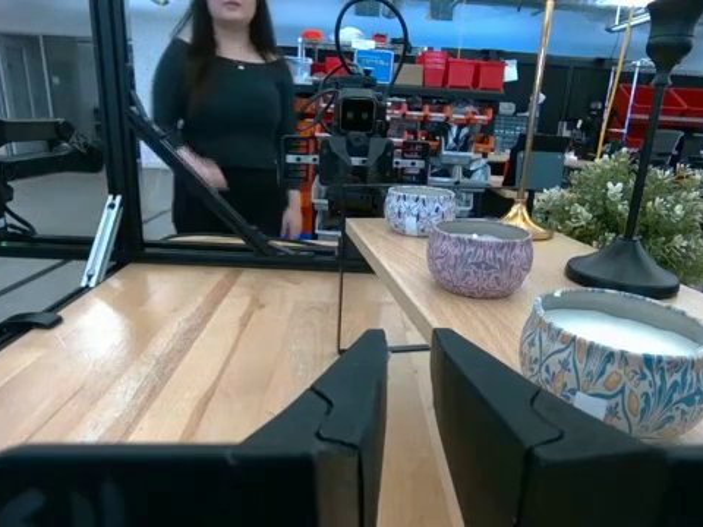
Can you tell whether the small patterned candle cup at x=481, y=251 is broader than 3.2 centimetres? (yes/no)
Yes

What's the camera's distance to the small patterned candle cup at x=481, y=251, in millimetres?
267 millimetres

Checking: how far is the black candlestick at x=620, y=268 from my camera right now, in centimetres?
30.3 centimetres

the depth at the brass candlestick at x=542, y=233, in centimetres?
42.6 centimetres

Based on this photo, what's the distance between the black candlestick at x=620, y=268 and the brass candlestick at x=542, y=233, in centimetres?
12.7 centimetres

